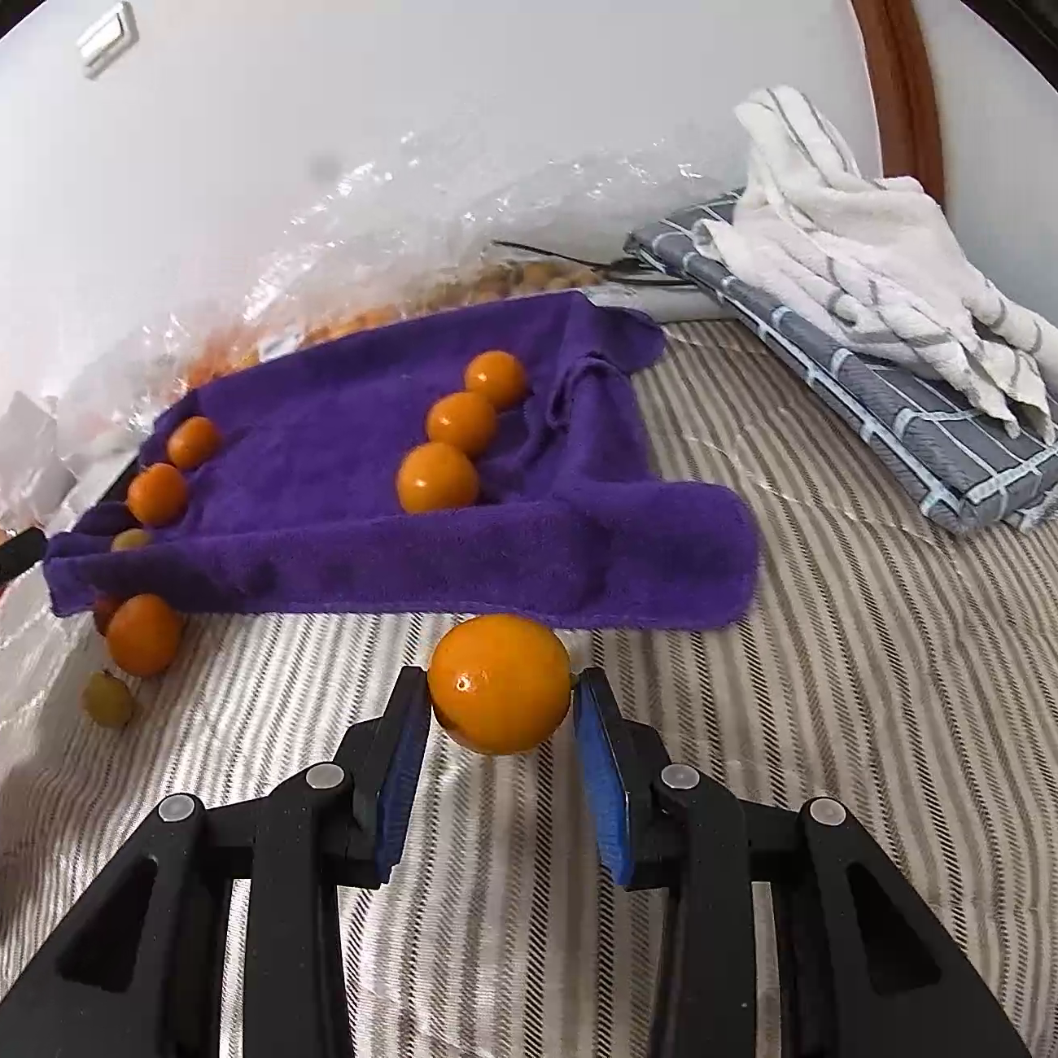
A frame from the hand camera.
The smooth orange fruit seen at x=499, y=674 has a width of 0.032 m.
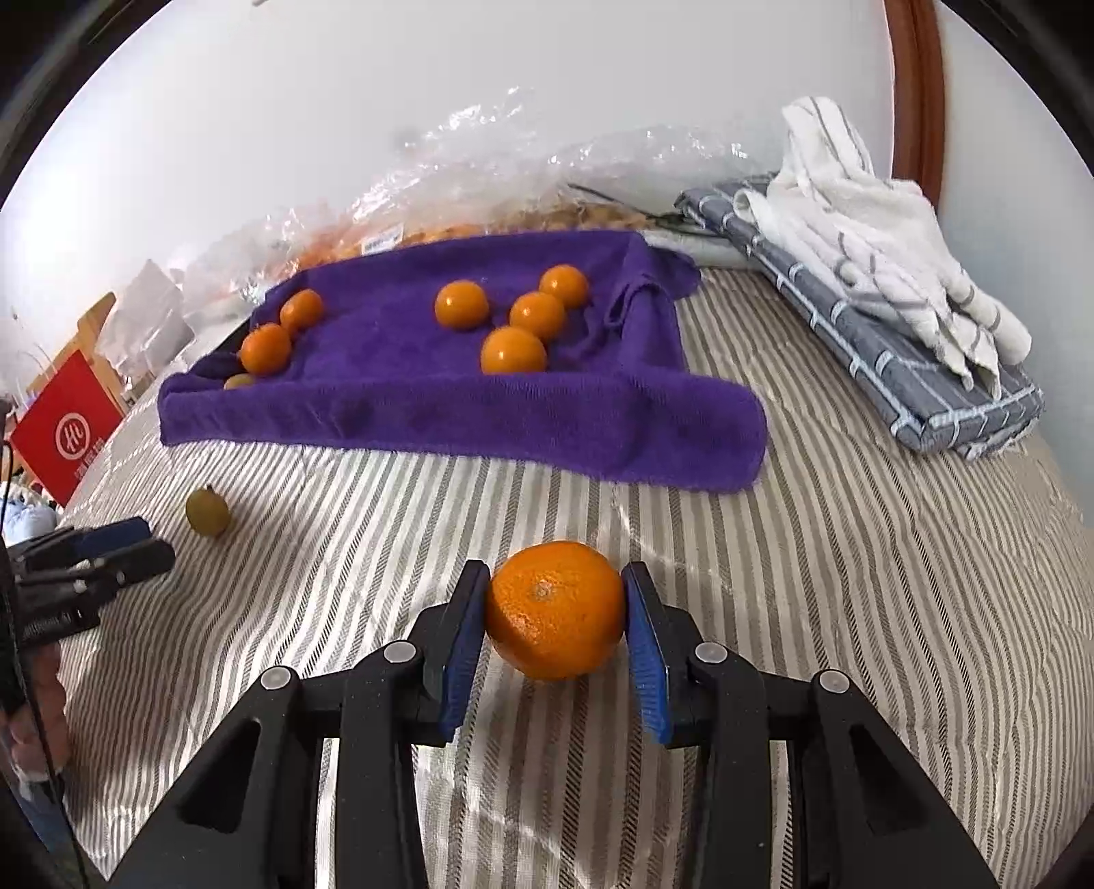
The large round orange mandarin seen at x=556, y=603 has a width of 0.036 m.
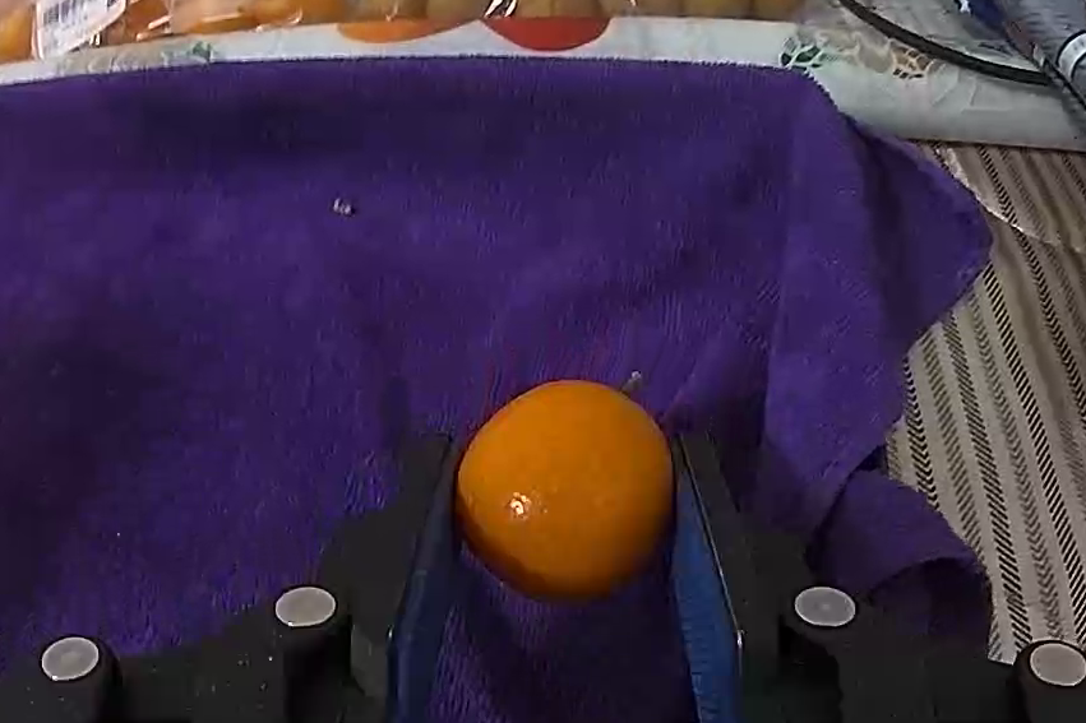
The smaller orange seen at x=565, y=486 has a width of 0.029 m.
